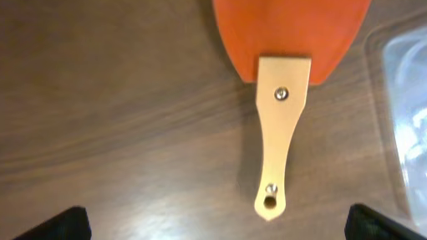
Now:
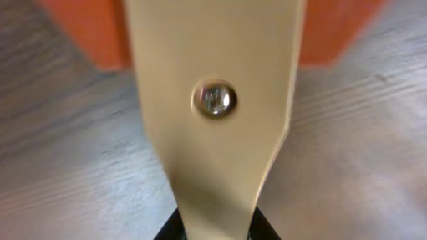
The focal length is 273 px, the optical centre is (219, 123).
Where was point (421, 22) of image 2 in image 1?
[346, 80]
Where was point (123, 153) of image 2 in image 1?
[223, 129]
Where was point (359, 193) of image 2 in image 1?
[334, 162]
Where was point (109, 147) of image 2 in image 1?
[218, 125]
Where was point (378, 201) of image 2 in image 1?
[345, 168]
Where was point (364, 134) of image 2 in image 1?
[331, 127]
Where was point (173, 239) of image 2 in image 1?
on the gripper
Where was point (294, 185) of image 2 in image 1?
[300, 154]
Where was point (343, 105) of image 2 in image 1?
[320, 112]
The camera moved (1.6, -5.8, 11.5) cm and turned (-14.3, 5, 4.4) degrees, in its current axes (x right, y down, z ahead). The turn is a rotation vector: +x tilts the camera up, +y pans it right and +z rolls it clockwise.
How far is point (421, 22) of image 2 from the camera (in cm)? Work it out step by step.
Match in image 1: (346, 80)
Lens distortion: small
Without the rotation = (346, 80) rotated by (14.3, -5, -4.4) degrees = (320, -1)
Shift in x = 320 - 421 = -101 px
Pixels from centre = 320 - 219 = 101 px
Depth = (focal length · move right - pixels from centre · move ahead) / shift = (273 · 1.6 - 101 · 11.5) / (-101) = (436.8 - 1161.5) / (-101) = -724.7 / (-101) = 7.2 cm
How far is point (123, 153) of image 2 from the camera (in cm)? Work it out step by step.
Match in image 1: (223, 129)
Lens distortion: small
Without the rotation = (223, 129) rotated by (14.3, -5, -4.4) degrees = (197, 60)
Shift in y = 60 - 153 = -93 px
Pixels from centre = 60 - 123 = -63 px
Depth = (focal length · move down - pixels from centre · move ahead) / shift = (273 · (-5.8) - (-63) · 11.5) / (-93) = (-1583.4 - (-724.5)) / (-93) = -858.9 / (-93) = 9.2 cm
